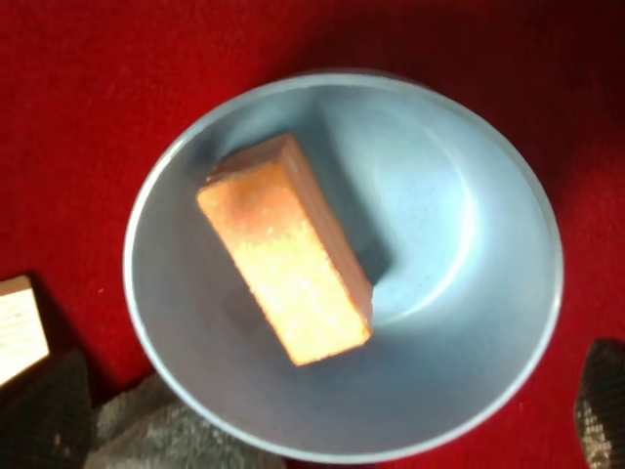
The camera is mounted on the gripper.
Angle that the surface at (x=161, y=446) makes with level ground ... 61°
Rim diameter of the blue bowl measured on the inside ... 11.1 cm
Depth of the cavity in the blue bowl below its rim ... 5.5 cm
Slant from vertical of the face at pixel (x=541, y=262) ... 8°
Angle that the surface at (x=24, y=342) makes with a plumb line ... 80°
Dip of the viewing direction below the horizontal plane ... 68°
